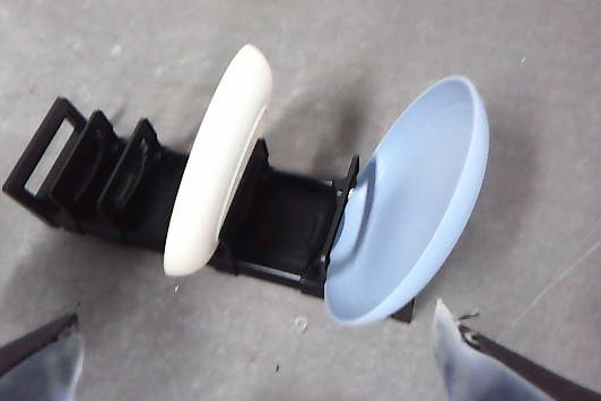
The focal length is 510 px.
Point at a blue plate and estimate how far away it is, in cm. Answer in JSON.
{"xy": [410, 203], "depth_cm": 40.9}
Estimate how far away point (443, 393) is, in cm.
41.0
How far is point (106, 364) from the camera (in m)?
0.481
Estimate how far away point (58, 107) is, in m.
0.549
